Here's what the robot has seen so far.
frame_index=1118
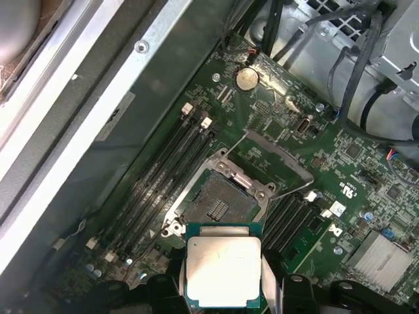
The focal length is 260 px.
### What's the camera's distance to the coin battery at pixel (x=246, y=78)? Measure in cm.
23.5 cm

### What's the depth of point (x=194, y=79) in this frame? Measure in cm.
24.0 cm

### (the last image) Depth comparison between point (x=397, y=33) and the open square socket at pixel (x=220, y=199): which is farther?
the open square socket at pixel (x=220, y=199)

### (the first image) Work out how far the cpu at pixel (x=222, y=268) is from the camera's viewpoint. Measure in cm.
14.4 cm

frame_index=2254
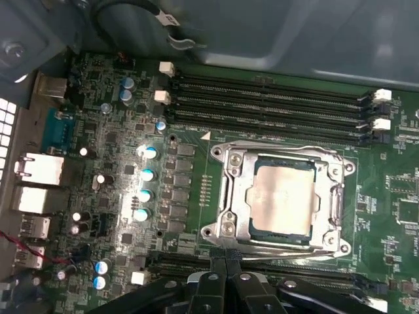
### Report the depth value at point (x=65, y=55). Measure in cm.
18.5 cm

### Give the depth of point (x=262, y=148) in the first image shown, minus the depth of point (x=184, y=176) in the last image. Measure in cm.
7.1 cm

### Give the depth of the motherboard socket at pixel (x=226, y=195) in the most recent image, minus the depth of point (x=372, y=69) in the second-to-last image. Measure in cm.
-7.8 cm

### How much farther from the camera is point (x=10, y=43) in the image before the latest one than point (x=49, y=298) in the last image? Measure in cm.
6.2 cm

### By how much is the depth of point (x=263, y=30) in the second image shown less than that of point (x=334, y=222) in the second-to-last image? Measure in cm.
10.1 cm

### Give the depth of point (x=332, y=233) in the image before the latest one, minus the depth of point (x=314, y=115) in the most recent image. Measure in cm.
6.7 cm

